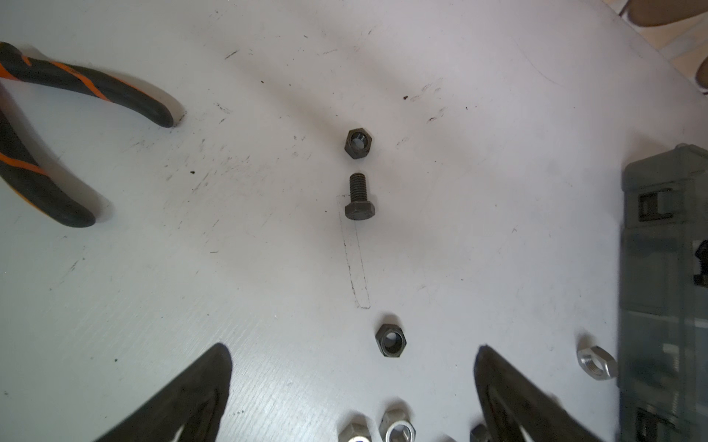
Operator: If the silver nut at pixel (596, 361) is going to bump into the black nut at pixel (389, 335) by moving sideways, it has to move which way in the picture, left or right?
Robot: Left
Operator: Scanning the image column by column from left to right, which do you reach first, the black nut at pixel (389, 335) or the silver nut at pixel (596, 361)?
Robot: The black nut
